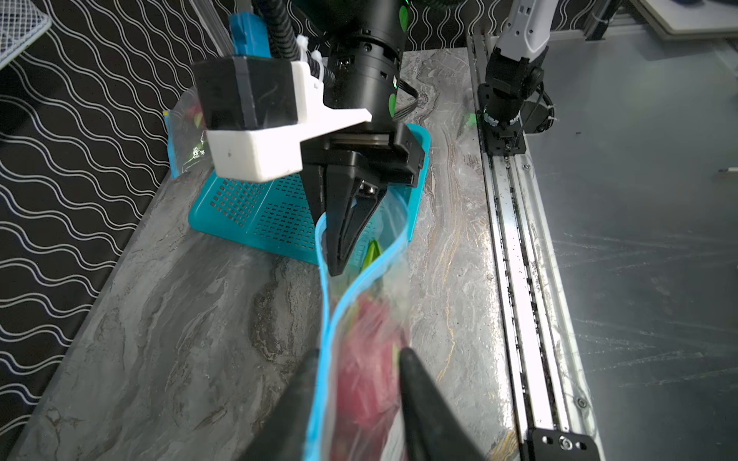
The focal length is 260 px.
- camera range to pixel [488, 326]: 37.9 cm
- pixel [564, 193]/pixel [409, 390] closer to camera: pixel [409, 390]
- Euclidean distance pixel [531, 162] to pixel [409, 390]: 53.7 cm
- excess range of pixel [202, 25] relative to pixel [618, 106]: 20.0 cm
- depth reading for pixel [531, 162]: 49.1 cm
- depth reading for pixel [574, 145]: 49.6 cm
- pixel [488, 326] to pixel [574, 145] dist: 37.6 cm
